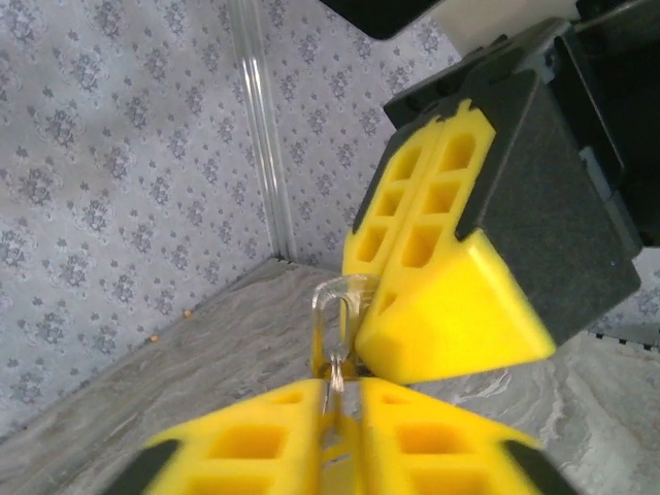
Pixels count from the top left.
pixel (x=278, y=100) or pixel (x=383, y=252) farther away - pixel (x=278, y=100)
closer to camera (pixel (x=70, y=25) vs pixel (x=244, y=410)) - pixel (x=244, y=410)
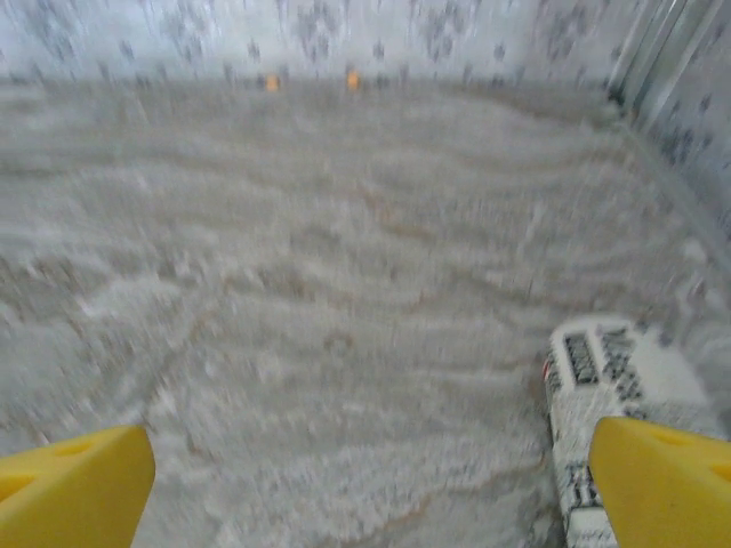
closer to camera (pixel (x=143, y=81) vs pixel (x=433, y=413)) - pixel (x=433, y=413)
